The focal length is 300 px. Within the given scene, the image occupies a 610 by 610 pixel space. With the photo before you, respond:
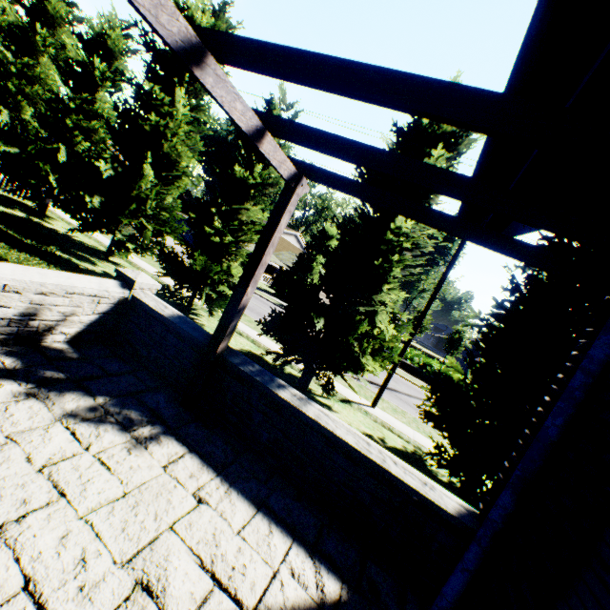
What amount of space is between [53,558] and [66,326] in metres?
2.69

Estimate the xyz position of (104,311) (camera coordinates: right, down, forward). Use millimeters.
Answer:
(-2644, 82, 4020)

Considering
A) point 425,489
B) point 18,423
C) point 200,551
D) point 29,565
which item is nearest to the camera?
point 29,565

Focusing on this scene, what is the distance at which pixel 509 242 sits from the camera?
269cm

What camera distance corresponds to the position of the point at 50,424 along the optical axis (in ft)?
8.41

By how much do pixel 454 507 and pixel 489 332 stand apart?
700 cm

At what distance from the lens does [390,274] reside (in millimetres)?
9070

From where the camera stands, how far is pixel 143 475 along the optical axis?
8.31 ft

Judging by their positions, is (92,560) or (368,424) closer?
(92,560)

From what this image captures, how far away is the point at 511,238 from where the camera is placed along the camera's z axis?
2.69 meters

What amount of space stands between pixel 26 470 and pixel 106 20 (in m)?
20.7

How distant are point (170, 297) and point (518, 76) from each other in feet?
38.6

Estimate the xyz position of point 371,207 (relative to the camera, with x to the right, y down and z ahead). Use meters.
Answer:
(2.14, -3.16, 9.86)

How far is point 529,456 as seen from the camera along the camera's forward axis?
229cm

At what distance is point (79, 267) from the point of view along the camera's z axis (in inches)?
429

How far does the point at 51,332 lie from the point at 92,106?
56.5ft

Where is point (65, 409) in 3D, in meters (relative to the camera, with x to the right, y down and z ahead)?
(-2.19, 0.95, 2.79)

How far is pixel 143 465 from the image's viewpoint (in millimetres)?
2621

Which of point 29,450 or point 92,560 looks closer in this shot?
point 92,560

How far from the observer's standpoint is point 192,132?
44.3 ft

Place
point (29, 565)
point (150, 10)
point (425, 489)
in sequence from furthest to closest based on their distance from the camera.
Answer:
point (425, 489), point (29, 565), point (150, 10)

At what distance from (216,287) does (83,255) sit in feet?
20.4

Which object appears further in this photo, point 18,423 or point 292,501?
point 292,501
